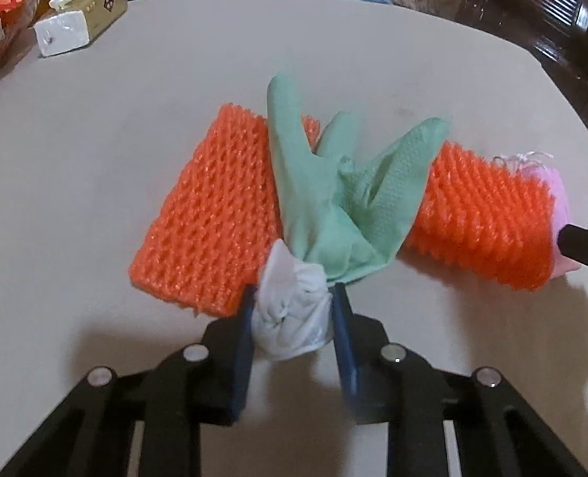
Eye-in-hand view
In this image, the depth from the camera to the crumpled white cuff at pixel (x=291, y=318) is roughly 0.111 meters.
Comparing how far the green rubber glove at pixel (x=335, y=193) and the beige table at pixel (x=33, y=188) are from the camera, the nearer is the green rubber glove.
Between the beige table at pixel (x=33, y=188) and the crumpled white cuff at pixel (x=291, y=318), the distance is 0.215 meters.
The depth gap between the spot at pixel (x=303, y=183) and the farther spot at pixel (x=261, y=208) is 0.024 meters.
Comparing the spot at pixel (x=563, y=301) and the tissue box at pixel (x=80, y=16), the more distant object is the tissue box at pixel (x=80, y=16).
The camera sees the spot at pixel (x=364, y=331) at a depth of 0.091 meters.
